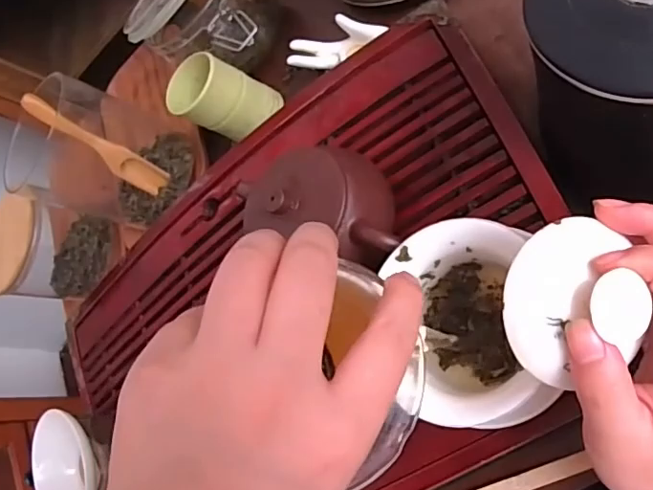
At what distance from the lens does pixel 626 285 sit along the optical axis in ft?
0.606

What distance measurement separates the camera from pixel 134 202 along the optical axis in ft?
1.774

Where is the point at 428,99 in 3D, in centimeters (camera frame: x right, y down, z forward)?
(5.7, -9.0, 35.1)

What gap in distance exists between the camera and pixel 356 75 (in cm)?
38.6

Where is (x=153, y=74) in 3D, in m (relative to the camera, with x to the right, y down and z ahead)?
(-0.197, -0.191, 0.611)

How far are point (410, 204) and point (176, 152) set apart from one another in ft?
0.896

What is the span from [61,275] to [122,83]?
0.216 metres

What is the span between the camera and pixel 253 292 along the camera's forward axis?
18.2cm

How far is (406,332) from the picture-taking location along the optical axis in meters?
0.196

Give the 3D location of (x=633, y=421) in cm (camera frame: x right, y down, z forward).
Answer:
(11.3, 6.4, 18.9)

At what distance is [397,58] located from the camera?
0.372m

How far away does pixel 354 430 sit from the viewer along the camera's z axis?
6.67 inches

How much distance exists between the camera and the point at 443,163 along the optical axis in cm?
33.7

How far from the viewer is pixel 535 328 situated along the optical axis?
0.651ft
